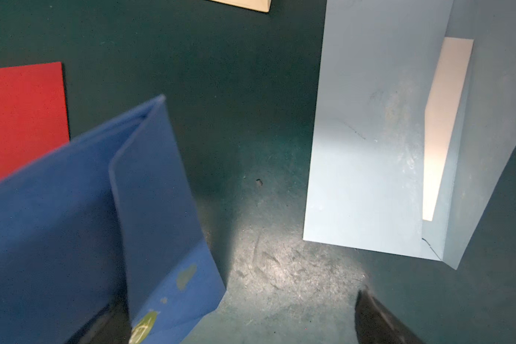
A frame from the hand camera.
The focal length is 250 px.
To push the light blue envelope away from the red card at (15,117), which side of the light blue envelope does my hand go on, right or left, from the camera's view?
left
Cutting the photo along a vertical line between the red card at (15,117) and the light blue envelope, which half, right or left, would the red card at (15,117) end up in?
left
